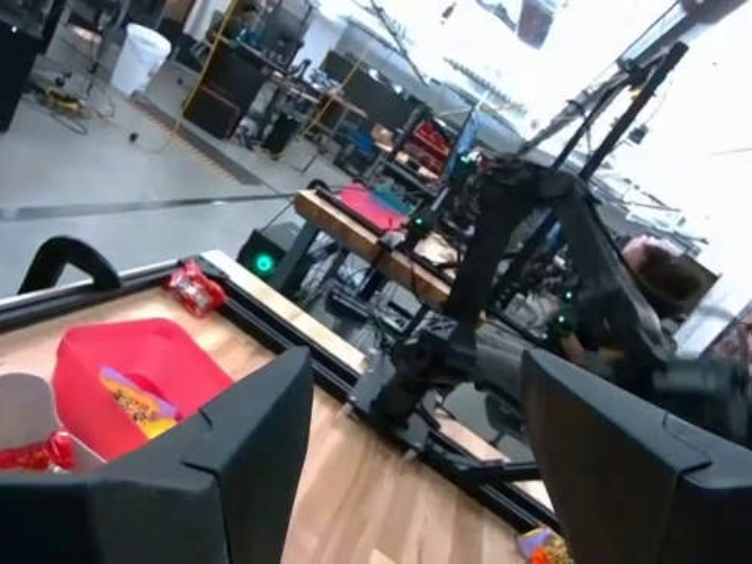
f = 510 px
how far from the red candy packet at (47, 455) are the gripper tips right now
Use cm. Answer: 34.3
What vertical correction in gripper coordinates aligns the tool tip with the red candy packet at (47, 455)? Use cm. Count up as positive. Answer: -16.9
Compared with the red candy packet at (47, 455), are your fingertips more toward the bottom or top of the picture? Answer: top
